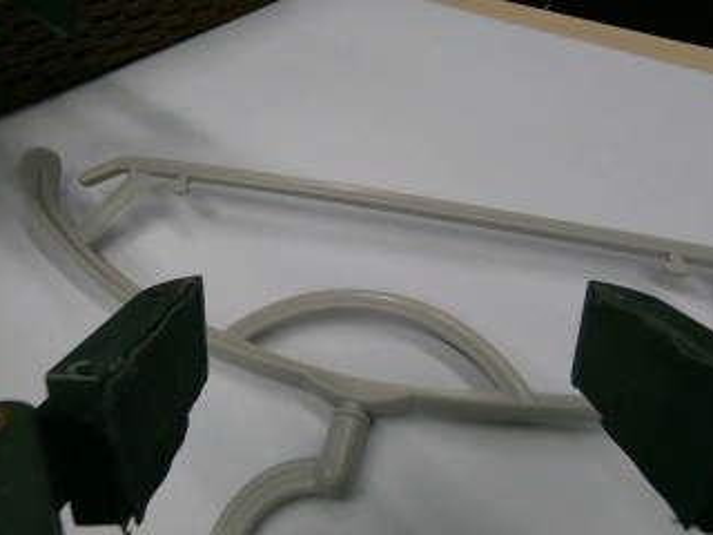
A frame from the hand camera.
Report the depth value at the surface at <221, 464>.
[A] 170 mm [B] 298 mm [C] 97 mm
[A] 170 mm
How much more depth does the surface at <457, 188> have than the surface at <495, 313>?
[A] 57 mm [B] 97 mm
[A] 57 mm
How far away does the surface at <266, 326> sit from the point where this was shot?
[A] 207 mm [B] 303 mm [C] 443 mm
[A] 207 mm
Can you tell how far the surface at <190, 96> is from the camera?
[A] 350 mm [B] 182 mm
[A] 350 mm
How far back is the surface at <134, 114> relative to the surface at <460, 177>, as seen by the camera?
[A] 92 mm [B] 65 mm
[B] 65 mm
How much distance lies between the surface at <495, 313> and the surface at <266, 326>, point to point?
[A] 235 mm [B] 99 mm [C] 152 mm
[B] 99 mm
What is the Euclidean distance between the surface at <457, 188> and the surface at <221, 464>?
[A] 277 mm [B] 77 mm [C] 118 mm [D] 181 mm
[D] 181 mm
